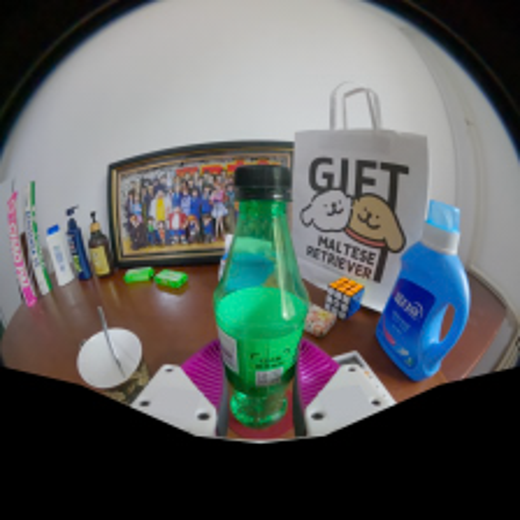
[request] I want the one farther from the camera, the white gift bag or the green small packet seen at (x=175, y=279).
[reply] green small packet
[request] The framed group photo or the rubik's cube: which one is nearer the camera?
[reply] rubik's cube
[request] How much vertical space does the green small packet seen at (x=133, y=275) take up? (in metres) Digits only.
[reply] 0.02
